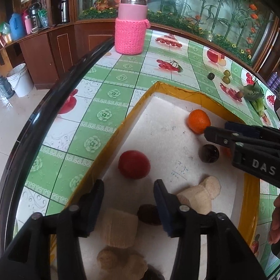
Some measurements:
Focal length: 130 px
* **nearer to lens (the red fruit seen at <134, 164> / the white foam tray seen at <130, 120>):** the red fruit
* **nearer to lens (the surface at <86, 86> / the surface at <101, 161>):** the surface at <101, 161>
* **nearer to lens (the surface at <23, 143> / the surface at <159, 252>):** the surface at <159, 252>
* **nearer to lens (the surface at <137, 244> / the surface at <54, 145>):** the surface at <137, 244>
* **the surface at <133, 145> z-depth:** 159 mm
